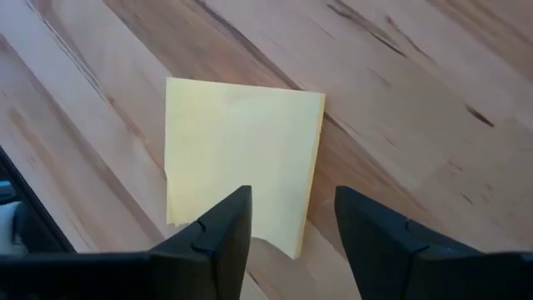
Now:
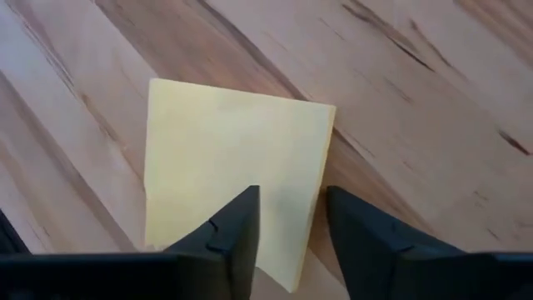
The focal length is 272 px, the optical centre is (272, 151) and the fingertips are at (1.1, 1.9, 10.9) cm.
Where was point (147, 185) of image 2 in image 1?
[168, 174]
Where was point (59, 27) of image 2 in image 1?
[87, 39]
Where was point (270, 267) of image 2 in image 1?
[274, 238]
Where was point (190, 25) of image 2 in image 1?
[197, 29]
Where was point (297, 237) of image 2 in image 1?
[296, 212]
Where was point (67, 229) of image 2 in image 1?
[99, 218]
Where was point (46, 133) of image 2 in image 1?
[78, 132]
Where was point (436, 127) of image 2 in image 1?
[413, 107]
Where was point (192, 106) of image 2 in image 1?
[202, 100]
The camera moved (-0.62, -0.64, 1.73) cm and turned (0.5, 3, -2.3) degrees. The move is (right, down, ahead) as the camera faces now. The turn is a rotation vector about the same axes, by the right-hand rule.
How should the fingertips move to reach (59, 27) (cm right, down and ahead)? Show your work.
Match in image 1: (87, 39)
Lens distortion: small
Corrected for the turn = (87, 39) rotated by (-0.5, -3, 2.3) degrees = (71, 30)
Shift in x = 71 − 59 = 12 px
Pixels from centre = 71 − 272 = -201 px
Depth = (focal length × move right − pixels from centre × move ahead) / shift = (272 × (-0.62) − (-201) × 1.73) / 12 = (-168.64 − (-347.73)) / 12 = 179.09 / 12 = 14.9 cm
Right of the camera = (x − centre x) × depth / focal length = (59 − 272) × 14.9 / 272 = -11.7 cm
Down from the camera = (y − centre y) × depth / focal length = (27 − 151) × 14.9 / 272 = -6.8 cm
From the fingertips = (right, down, depth) − fingertips = (-11.7, -6.8, 14.9) − (1.1, 1.9, 10.9) = (-12.8, -8.7, 4.0) cm
Would closing now pinch that exact spot? no
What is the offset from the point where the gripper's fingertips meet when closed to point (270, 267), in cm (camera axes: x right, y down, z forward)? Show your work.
Match in image 1: (274, 238)
Lens distortion: small
Corrected for the turn = (274, 238) rotated by (-0.5, -3, 2.3) degrees = (256, 240)
Shift in y = 240 − 267 = -27 px
Pixels from centre = 240 − 151 = 89 px
Depth = (focal length × move down − pixels from centre × move ahead) / shift = (272 × (-0.64) − 89 × 1.73) / (-27) = (-174.08 − 153.97) / (-27) = -328.05 / (-27) = 12.2 cm
Right of the camera = (x − centre x) × depth / focal length = (270 − 272) × 12.2 / 272 = -0.1 cm
Down from the camera = (y − centre y) × depth / focal length = (267 − 151) × 12.2 / 272 = 5.2 cm
From the fingertips = (right, down, depth) − fingertips = (-0.1, 5.2, 12.2) − (1.1, 1.9, 10.9) = (-1.2, 3.3, 1.3) cm
Would closing now pinch that exact spot? no
